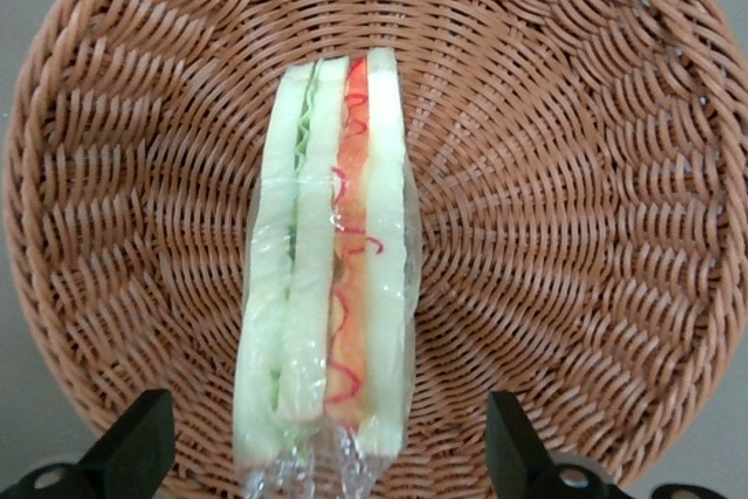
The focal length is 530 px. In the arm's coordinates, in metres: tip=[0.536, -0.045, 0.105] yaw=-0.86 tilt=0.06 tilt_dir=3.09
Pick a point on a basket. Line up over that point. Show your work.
Basket: pixel (587, 132)
Spot straight below the gripper: (334, 399)
Gap right in the image ≈ 0.103 m
Gap up in the image ≈ 0.077 m
Image right, in the arm's axes = (cos(yaw), sin(yaw)) = (cos(-0.86), sin(-0.86)) = (0.652, -0.758)
Image up, in the arm's axes = (-sin(yaw), cos(yaw)) = (0.758, 0.652)
Move = gap right × image right + gap up × image up = 0.103 × (0.652, -0.758) + 0.077 × (0.758, 0.652) = (0.126, -0.028) m
Target = tip + move = (0.536, -0.045) + (0.126, -0.028) = (0.662, -0.073) m
Length of the move = √(0.126² + (-0.028)²) = 0.129 m
Lined up to begin with (within 0.02 m)? 0.129 ≥ 0.02, so no
